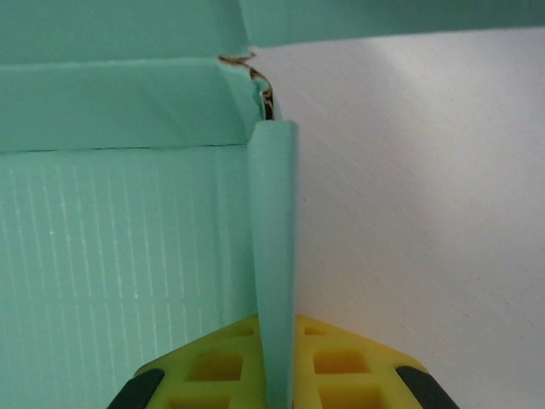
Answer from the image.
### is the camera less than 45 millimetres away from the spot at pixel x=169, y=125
No.

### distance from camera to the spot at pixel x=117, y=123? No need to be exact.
About 92 millimetres.

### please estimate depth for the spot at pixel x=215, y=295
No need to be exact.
About 96 millimetres.

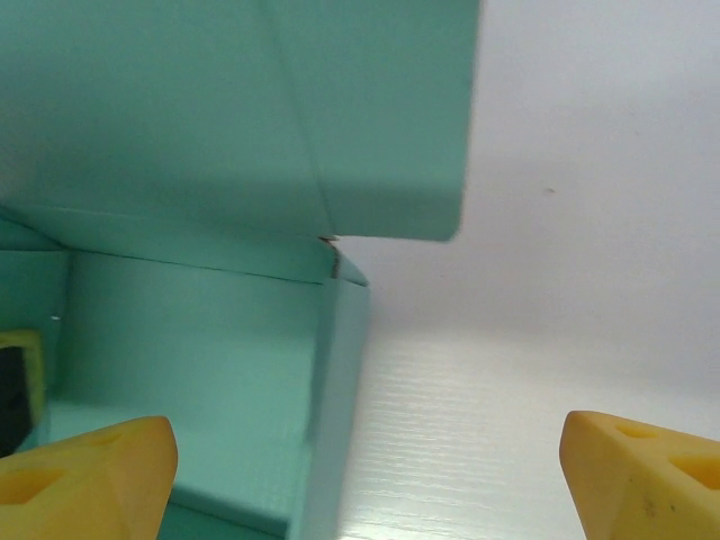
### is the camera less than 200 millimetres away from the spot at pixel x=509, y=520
Yes.

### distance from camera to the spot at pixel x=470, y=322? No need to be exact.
About 161 millimetres.

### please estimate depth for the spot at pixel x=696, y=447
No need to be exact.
About 73 millimetres.

